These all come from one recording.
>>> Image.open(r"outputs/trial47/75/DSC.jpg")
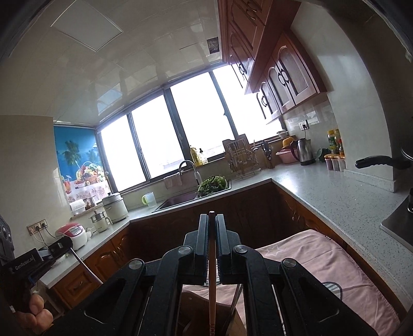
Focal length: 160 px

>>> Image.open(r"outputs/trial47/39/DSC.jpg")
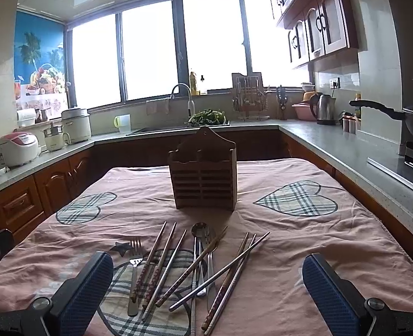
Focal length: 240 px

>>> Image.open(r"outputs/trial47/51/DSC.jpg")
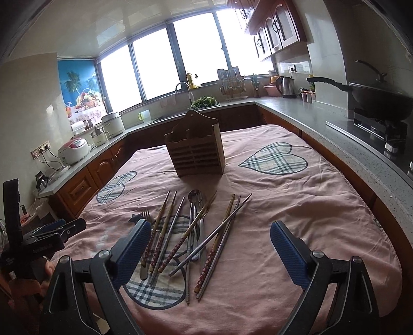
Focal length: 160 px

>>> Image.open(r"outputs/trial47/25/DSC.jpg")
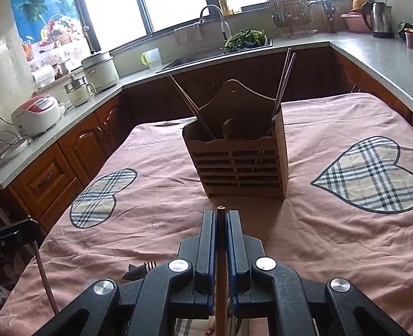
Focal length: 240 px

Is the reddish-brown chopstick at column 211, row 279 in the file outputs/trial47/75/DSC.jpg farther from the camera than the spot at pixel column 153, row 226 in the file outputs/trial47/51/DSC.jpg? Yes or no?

no

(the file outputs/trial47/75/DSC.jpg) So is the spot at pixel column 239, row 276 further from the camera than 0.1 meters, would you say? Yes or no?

no

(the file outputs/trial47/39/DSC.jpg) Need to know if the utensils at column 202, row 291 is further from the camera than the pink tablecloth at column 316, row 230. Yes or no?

no

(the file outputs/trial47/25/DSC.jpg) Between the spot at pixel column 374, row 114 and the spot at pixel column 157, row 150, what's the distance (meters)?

~0.574 meters

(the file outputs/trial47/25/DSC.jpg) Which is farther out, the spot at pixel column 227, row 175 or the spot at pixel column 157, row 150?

the spot at pixel column 157, row 150

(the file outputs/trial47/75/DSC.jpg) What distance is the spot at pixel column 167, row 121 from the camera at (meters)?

~2.035 meters

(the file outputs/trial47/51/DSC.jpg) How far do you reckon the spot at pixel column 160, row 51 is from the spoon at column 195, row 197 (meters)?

~2.405 meters

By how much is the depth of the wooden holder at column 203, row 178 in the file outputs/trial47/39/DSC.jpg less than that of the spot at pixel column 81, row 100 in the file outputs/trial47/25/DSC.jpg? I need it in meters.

1.023 meters

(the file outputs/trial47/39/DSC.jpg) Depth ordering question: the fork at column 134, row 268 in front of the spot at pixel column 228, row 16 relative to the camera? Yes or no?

yes

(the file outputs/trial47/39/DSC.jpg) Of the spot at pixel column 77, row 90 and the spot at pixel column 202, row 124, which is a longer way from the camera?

the spot at pixel column 77, row 90

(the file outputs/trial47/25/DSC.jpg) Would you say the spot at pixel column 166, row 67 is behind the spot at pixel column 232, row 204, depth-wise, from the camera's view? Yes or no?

yes

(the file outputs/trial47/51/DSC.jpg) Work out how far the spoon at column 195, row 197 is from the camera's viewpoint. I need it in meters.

~0.360 meters

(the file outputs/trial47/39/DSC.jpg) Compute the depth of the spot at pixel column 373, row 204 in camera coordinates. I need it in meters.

~0.449 meters

